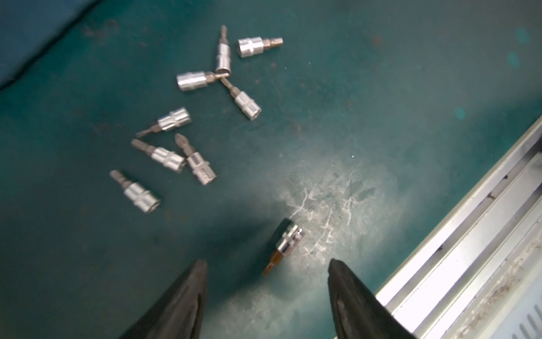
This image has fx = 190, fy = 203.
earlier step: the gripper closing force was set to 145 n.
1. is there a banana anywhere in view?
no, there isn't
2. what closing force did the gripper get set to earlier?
the gripper closing force was set to 145 n.
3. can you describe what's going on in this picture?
several small silver bit sockets are scattered on a dark green surface, with one lying apart from the others near the dark gripper fingers. a pale, ridged metal-looking structure runs along the right side.
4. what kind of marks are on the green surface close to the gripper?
pale, branching scratch-like marks
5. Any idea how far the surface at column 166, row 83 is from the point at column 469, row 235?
257 mm.
